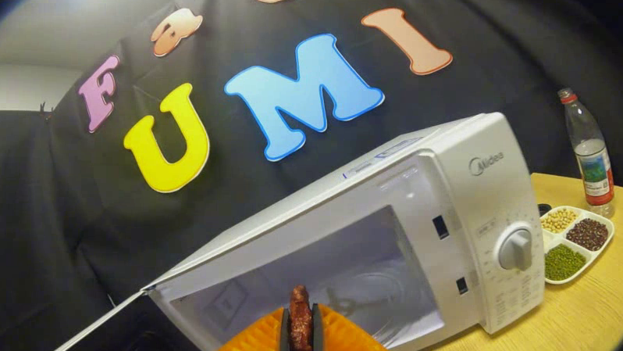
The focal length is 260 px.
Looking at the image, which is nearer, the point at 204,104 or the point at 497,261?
the point at 497,261

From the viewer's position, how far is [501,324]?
0.161 meters

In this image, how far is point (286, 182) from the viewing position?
0.636m

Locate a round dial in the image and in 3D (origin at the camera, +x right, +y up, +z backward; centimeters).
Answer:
[516,248], at (16.6, -5.9, -14.8)

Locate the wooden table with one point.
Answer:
(574,338)

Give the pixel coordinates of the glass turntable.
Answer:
(375, 288)

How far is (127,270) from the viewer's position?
0.649m

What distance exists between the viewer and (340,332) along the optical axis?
3.90 inches

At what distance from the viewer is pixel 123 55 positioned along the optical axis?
28.61 inches

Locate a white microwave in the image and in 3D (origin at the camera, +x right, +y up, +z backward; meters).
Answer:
(481, 182), at (0.117, -0.001, -0.149)

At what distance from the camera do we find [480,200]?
0.496 ft

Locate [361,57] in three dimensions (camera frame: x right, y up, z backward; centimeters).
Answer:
(13.9, 37.7, -62.8)

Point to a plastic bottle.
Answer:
(590, 155)

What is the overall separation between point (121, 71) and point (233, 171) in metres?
0.725

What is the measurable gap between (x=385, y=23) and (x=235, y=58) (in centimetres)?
46.5

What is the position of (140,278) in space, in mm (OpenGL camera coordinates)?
(-576, -375, -647)

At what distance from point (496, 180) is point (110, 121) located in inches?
41.24

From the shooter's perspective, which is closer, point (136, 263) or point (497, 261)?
point (497, 261)

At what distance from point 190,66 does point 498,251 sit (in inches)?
34.56

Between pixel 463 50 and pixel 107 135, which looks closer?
pixel 463 50

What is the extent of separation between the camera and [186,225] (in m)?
0.654

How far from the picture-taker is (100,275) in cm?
63.7
